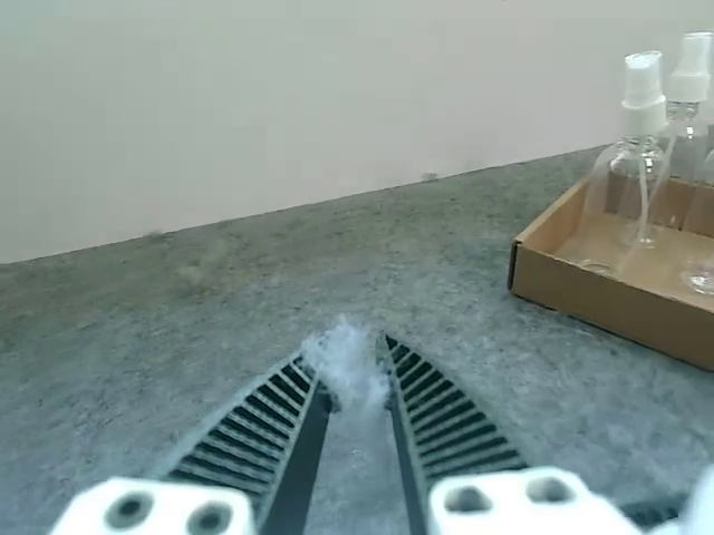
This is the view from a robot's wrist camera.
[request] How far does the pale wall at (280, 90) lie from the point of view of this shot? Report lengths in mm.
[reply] 417 mm
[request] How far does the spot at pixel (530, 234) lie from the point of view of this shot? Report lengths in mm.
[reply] 333 mm
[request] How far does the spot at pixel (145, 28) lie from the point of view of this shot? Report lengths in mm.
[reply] 367 mm
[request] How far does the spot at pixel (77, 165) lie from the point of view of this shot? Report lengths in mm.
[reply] 398 mm
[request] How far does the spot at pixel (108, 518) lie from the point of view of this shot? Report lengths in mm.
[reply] 72 mm
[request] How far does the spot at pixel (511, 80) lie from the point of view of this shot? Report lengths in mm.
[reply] 479 mm
